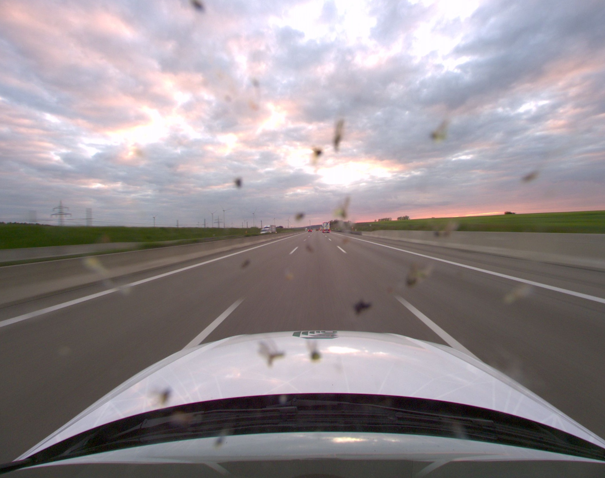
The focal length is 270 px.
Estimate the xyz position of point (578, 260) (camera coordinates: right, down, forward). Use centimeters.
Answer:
(971, 75, 932)

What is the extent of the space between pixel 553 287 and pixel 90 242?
143ft

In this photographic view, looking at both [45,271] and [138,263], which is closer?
[45,271]

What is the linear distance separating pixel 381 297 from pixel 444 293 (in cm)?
150

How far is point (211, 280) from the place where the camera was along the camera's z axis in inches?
324

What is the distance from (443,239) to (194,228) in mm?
63445

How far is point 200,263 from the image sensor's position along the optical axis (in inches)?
501

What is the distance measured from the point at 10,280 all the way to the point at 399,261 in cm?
1180

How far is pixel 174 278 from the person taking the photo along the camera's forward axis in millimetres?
8667

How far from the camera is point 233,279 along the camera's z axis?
8330mm

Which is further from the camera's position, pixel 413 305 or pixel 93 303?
pixel 93 303

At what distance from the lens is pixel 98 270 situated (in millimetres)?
8467

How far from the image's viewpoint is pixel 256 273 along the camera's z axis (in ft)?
30.7

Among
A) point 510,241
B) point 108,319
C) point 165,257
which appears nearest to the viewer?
point 108,319

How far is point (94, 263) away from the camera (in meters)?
8.39

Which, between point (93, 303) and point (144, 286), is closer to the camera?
point (93, 303)

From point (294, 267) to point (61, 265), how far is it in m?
6.82

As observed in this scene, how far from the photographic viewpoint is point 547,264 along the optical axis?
9.85m

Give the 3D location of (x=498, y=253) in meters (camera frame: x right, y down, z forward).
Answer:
(9.90, 0.72, 13.48)

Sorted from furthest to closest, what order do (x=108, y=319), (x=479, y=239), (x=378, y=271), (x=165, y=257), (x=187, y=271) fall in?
(x=479, y=239), (x=165, y=257), (x=187, y=271), (x=378, y=271), (x=108, y=319)

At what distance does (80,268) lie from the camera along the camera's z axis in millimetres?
7908

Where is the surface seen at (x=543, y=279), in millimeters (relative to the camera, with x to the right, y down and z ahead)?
(6505, 1080, 7188)

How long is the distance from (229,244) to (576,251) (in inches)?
752
